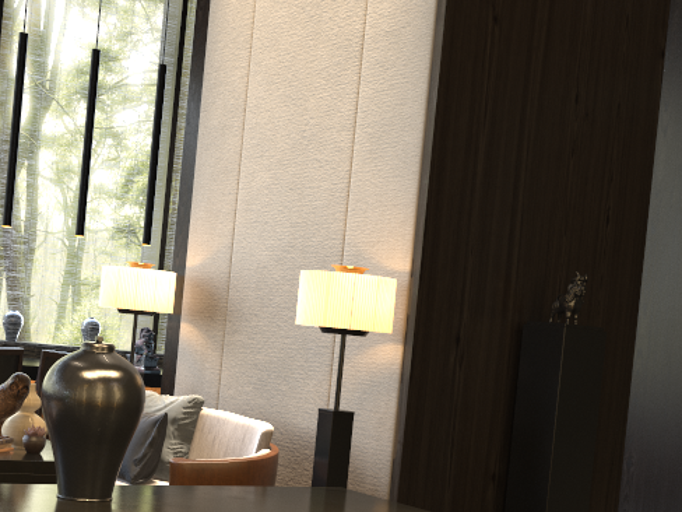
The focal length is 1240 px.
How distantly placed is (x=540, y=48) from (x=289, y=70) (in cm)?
125

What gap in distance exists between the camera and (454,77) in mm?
4924

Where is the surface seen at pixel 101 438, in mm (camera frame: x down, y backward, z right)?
(536, -3610, -706)

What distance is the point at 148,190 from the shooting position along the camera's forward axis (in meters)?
8.73

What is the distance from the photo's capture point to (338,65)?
551cm

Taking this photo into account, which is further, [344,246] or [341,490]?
[344,246]

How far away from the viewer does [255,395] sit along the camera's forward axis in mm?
5781

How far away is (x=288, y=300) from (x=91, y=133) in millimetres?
3349

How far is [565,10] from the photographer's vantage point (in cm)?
526

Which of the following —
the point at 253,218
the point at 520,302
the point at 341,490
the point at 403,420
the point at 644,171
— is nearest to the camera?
the point at 341,490

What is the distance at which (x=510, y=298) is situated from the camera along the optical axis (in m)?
5.10

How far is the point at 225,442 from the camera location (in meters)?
5.38

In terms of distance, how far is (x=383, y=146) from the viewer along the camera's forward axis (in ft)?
16.9

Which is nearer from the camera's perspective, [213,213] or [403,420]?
[403,420]

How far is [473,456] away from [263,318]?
1.32 m

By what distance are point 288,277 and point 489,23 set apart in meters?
1.46

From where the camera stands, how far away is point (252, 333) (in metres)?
5.86

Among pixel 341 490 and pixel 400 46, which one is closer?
pixel 341 490

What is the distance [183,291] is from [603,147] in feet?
7.65

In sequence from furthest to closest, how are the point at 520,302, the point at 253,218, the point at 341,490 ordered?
the point at 253,218 → the point at 520,302 → the point at 341,490

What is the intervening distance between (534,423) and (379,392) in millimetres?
638

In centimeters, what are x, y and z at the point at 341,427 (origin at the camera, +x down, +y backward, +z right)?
(66, -472, 0)

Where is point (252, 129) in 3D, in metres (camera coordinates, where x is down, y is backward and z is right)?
(-0.61, -6.08, -0.43)
